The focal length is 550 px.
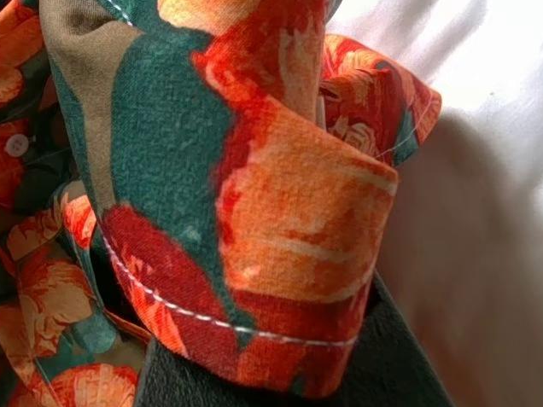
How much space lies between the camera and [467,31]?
251 millimetres

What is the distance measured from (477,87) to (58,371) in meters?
0.240

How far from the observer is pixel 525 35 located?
24.3 cm

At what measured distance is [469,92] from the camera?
24.9 cm

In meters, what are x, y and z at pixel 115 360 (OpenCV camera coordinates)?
(-0.076, 0.075, 0.262)

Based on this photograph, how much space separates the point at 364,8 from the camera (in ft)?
0.875

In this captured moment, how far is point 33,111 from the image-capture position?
0.266 meters

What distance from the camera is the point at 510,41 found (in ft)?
0.804

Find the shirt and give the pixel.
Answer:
(206, 142)

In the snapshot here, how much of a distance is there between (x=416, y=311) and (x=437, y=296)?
1.1 centimetres

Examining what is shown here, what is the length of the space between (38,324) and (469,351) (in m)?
0.206

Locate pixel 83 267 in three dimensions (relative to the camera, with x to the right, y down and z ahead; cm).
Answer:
(-9.4, 3.2, 26.6)

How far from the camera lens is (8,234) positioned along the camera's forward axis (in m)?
0.283

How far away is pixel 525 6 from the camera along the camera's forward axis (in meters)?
0.244
